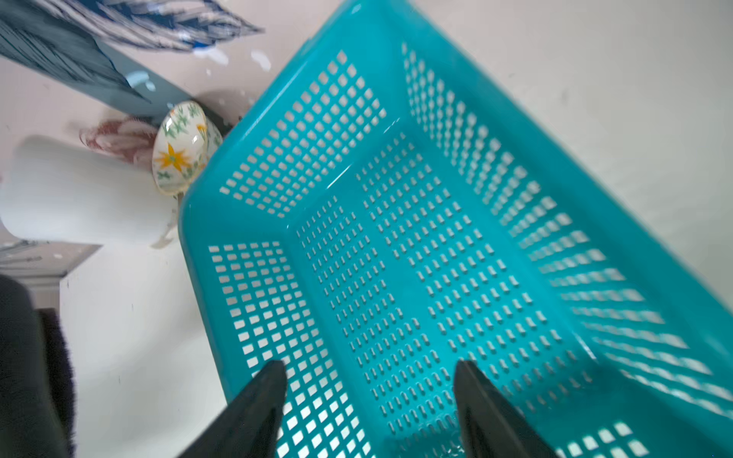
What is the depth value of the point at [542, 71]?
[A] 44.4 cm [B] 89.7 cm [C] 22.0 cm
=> C
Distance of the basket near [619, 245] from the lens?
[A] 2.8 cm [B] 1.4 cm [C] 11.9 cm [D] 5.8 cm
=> C
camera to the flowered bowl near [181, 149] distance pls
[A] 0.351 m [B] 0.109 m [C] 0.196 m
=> A
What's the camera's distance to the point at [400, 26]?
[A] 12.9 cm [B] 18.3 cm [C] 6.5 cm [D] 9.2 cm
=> B
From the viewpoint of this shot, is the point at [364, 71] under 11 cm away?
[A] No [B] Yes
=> A
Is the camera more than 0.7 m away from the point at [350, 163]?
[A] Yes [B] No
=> B
